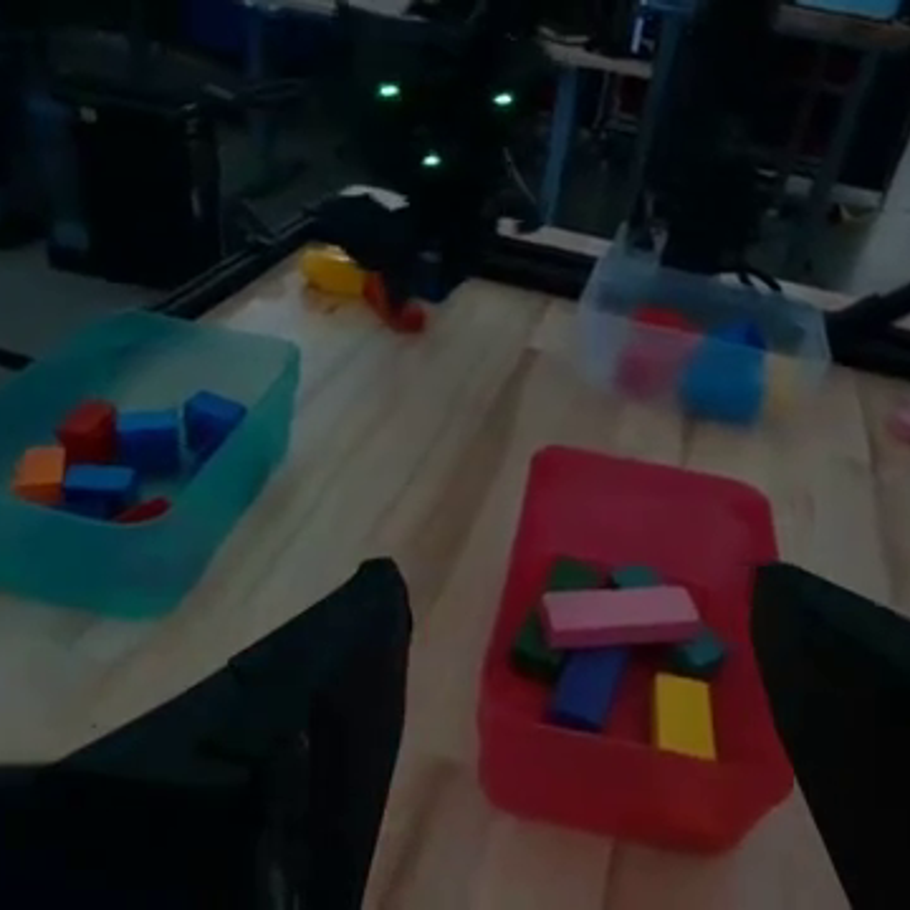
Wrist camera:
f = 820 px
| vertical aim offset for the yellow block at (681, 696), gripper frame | Down by 17.3 cm |
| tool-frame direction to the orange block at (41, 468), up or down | Down |
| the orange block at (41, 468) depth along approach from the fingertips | 29.0 cm |
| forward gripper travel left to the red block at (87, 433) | 32.9 cm |
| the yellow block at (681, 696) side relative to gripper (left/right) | Right |
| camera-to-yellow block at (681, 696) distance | 37.4 cm |
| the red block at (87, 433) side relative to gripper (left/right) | Left |
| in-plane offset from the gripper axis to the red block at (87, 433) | Left by 24.7 cm, down by 8.2 cm |
